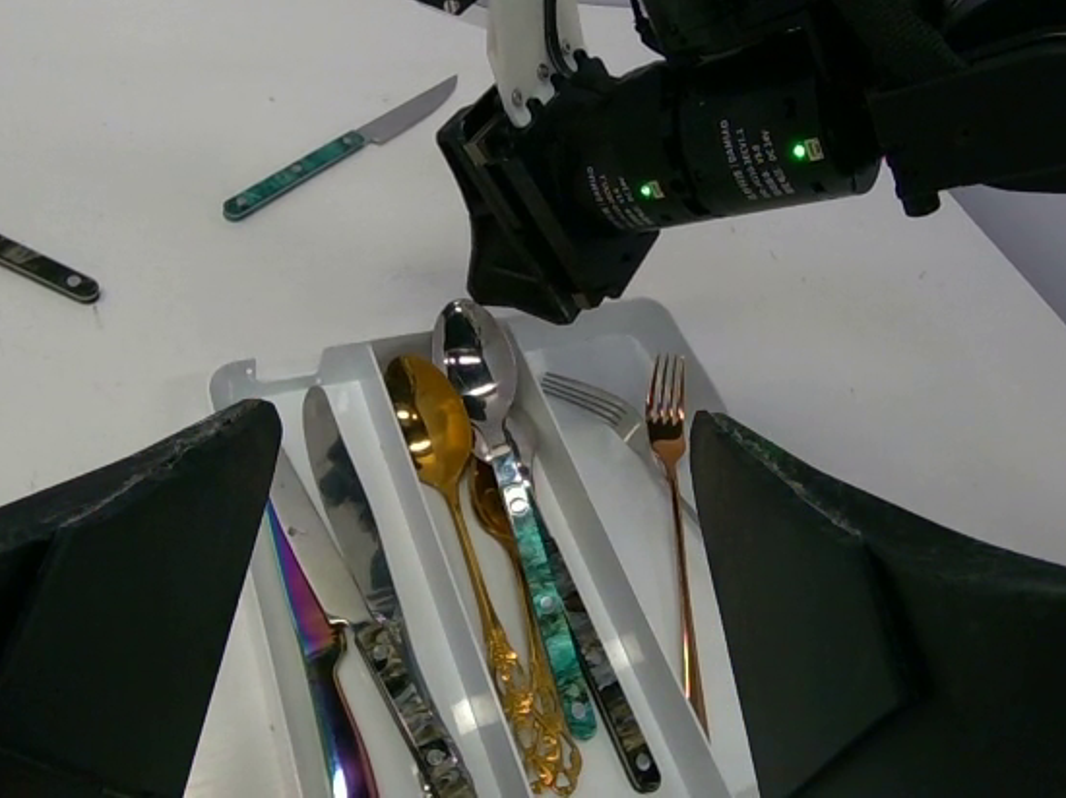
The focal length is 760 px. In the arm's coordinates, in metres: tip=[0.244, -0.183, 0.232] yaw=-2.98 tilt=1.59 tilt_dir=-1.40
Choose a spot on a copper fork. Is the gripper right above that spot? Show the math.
Copper fork: at (667, 392)
Spot straight below the gripper: (328, 705)
Offset right in the picture ≈ 0.159 m
Offset up in the picture ≈ 0.171 m
Picture right, in the arm's axes = (cos(yaw), sin(yaw)) = (cos(-2.98), sin(-2.98)) = (-0.987, -0.161)
Picture up, in the arm's axes = (-sin(yaw), cos(yaw)) = (0.161, -0.987)
Move = offset right × picture right + offset up × picture up = 0.159 × (-0.987, -0.161) + 0.171 × (0.161, -0.987) = (-0.129, -0.194) m
New position = tip + move = (0.244, -0.183) + (-0.129, -0.194) = (0.115, -0.377) m
Length of the move = √((-0.129)² + (-0.194)²) = 0.233 m
Lined up (within 0.02 m)? 0.233 ≥ 0.02, so no
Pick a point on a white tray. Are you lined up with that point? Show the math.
White tray: at (601, 498)
Spot straight below the gripper: (328, 705)
Offset right in the picture ≈ 0.126 m
Offset up in the picture ≈ 0.113 m
Picture right, in the arm's axes = (cos(yaw), sin(yaw)) = (cos(-2.98), sin(-2.98)) = (-0.987, -0.161)
Picture up, in the arm's axes = (-sin(yaw), cos(yaw)) = (0.161, -0.987)
Move = offset right × picture right + offset up × picture up = 0.126 × (-0.987, -0.161) + 0.113 × (0.161, -0.987) = (-0.106, -0.132) m
New position = tip + move = (0.244, -0.183) + (-0.106, -0.132) = (0.138, -0.315) m
Length of the move = √((-0.106)² + (-0.132)²) = 0.169 m
Lined up (within 0.02 m)? 0.169 ≥ 0.02, so no
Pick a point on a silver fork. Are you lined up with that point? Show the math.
Silver fork: at (568, 390)
Spot straight below the gripper: (328, 705)
Offset right in the picture ≈ 0.109 m
Offset up in the picture ≈ 0.178 m
Picture right, in the arm's axes = (cos(yaw), sin(yaw)) = (cos(-2.98), sin(-2.98)) = (-0.987, -0.161)
Picture up, in the arm's axes = (-sin(yaw), cos(yaw)) = (0.161, -0.987)
Move = offset right × picture right + offset up × picture up = 0.109 × (-0.987, -0.161) + 0.178 × (0.161, -0.987) = (-0.079, -0.193) m
New position = tip + move = (0.244, -0.183) + (-0.079, -0.193) = (0.165, -0.376) m
Length of the move = √((-0.079)² + (-0.193)²) = 0.209 m
Lined up (within 0.02 m)? 0.209 ≥ 0.02, so no
